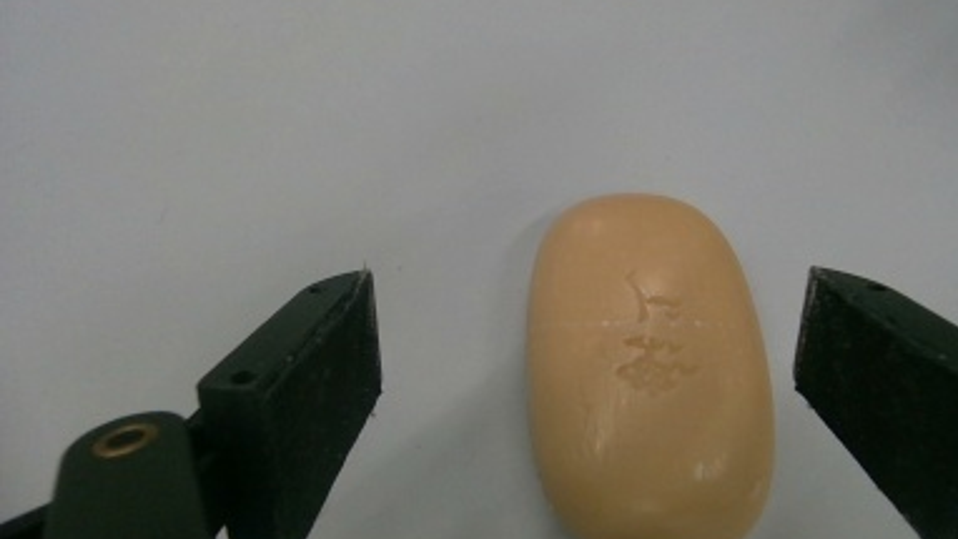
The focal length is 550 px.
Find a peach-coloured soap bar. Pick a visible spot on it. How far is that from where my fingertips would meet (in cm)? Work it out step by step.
Where the fingertips would meet: pixel (578, 304), depth ~ 11.4 cm
Peach-coloured soap bar: pixel (650, 372), depth ~ 12.4 cm
Ahead = object depth - fingertip depth = 12.4 - 11.4 = 1.0 cm
Right of the fingertips ~ 1.7 cm
Down from the fingertips ~ 1.6 cm
Straight-line distance = sqrt(ahead**2 + right**2 + down**2) = sqrt(1.0**2 + 1.7**2 + 1.6**2) = 2.5 cm
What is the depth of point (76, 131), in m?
0.188
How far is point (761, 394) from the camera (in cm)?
12.4
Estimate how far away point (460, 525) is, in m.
0.129
